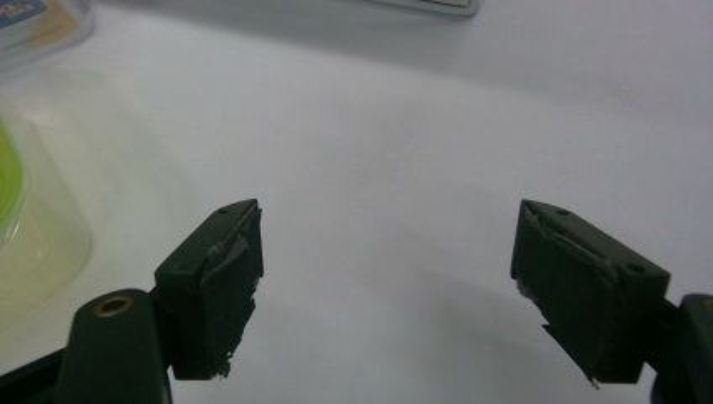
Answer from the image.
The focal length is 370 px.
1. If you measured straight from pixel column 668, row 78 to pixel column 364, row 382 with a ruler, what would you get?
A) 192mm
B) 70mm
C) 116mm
A
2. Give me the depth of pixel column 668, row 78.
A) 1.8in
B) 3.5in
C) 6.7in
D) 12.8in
C
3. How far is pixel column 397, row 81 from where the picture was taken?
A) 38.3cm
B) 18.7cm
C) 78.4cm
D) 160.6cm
B
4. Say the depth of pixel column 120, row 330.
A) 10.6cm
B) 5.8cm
B
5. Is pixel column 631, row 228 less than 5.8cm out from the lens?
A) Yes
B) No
B
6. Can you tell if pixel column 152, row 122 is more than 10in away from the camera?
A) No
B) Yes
A
